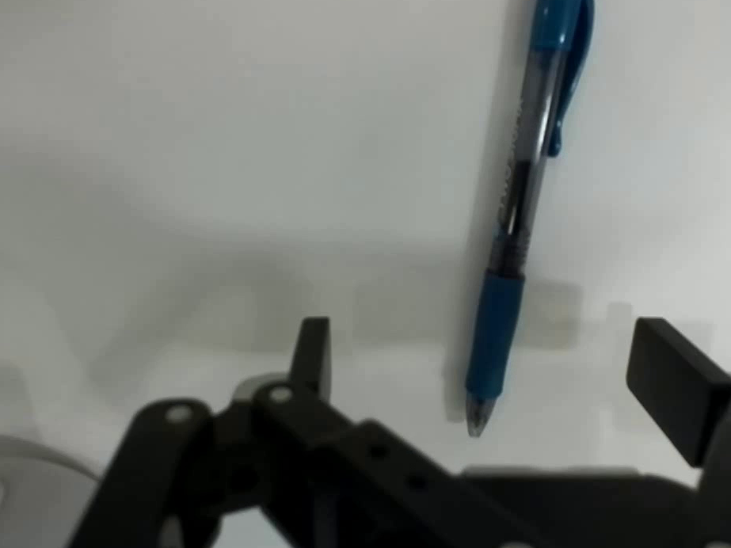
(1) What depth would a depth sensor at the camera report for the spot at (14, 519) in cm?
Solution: ~15.2 centimetres
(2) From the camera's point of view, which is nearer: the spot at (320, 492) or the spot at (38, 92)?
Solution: the spot at (320, 492)
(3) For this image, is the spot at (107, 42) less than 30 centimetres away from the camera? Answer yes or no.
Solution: yes
